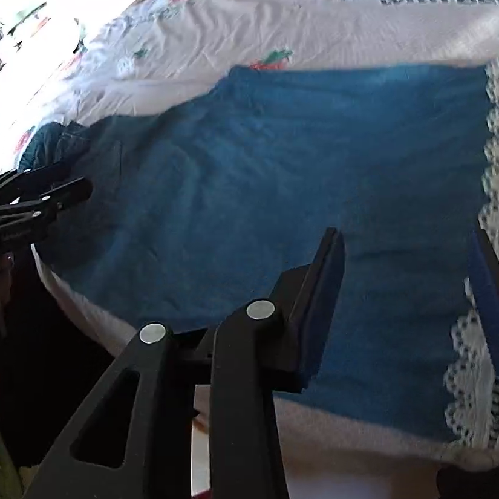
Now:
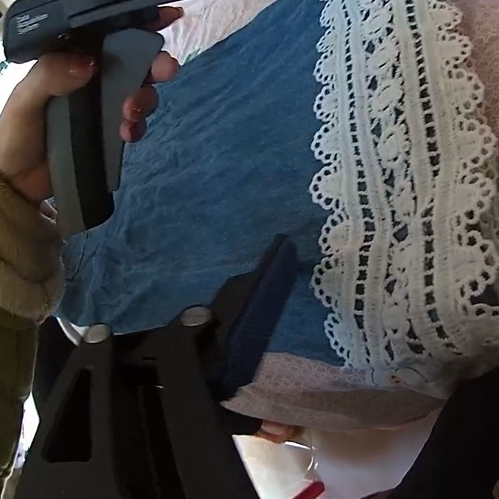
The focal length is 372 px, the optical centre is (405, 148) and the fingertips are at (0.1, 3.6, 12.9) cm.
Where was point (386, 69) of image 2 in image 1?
out of view
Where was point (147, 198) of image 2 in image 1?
[223, 211]
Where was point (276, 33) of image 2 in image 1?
[419, 103]
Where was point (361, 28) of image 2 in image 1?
out of view
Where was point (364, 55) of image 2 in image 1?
out of view
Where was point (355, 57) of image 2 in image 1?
out of view
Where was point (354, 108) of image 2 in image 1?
out of view
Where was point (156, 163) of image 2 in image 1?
[243, 175]
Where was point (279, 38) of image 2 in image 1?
[424, 111]
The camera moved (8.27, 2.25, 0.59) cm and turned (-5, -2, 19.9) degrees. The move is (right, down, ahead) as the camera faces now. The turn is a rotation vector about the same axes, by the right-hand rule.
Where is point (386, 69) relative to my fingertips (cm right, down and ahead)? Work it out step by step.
In image 1: out of view, so can't triangulate
Estimated depth ≈ 14.0 cm
Right of the camera = (x - centre x) * depth / focal length = (386 - 405) * 14.0 / 372 = -0.7 cm
Down from the camera = (y - centre y) * depth / focal length = (69 - 148) * 14.0 / 372 = -3.0 cm
Offset = (right, down, depth) - fingertips = (-0.7, -3.0, 14.0) - (0.1, 3.6, 12.9) = (-0.8, -6.6, 1.1) cm
Between the fingers? no
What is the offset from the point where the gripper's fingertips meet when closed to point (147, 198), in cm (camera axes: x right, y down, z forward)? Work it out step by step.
In image 1: (223, 211)
Lens distortion: too large to triangulate
Estimated depth ≈ 20.7 cm
Right of the camera ≈ -17.6 cm
Down from the camera ≈ 3.4 cm
Offset = (right, down, depth) - fingertips = (-17.6, 3.4, 20.7) - (0.1, 3.6, 12.9) = (-17.7, -0.2, 7.8) cm
Between the fingers? no
